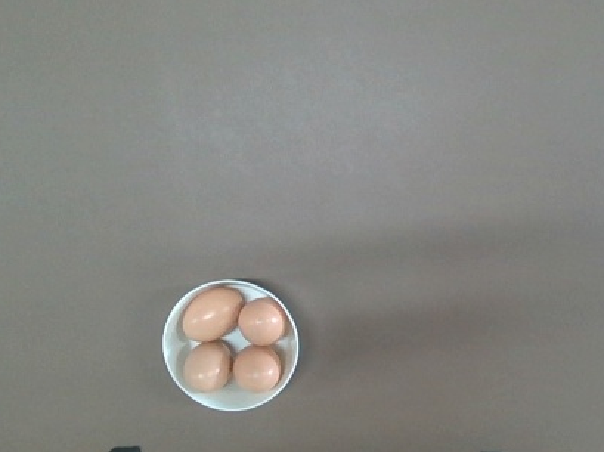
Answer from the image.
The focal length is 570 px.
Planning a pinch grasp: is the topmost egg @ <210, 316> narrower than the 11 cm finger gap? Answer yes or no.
Yes
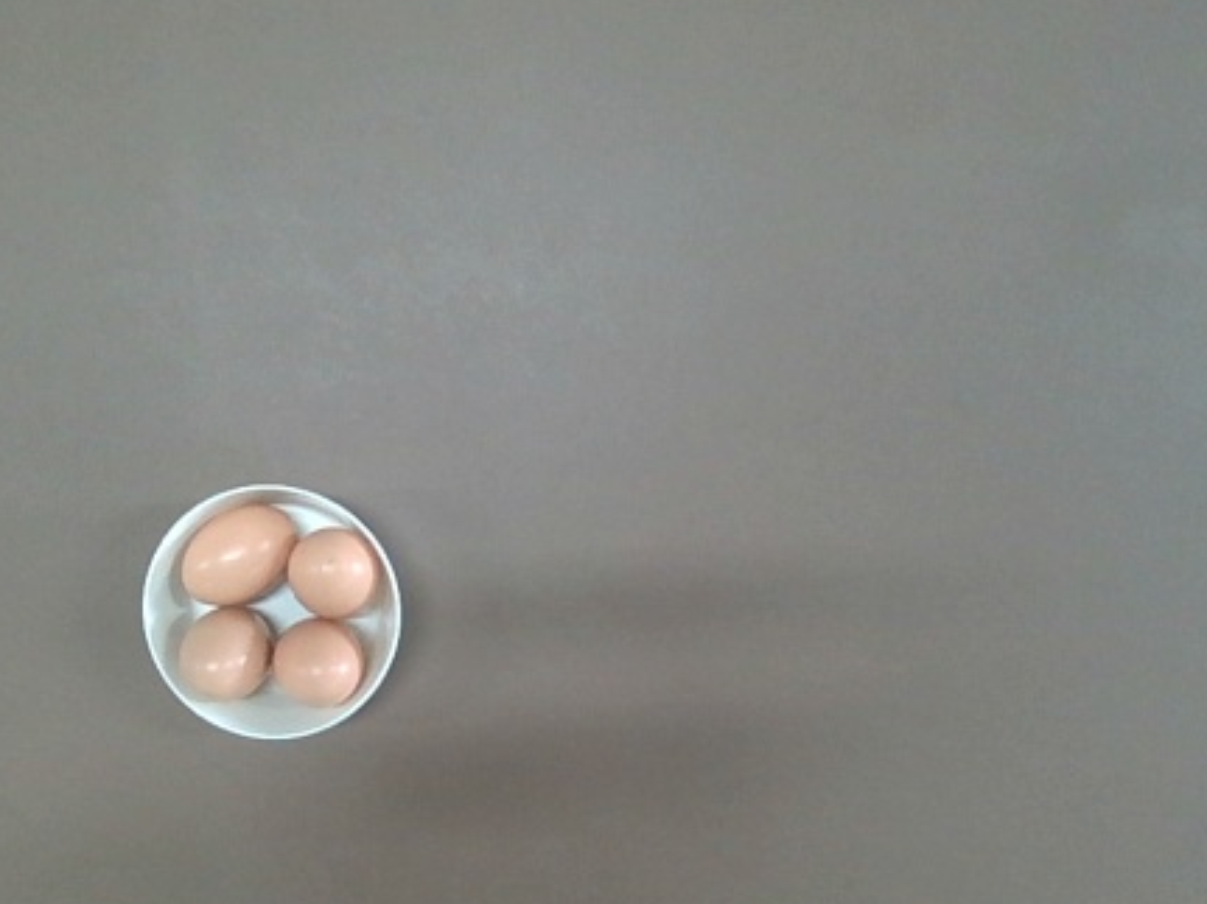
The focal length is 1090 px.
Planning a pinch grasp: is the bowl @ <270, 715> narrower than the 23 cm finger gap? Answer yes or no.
Yes
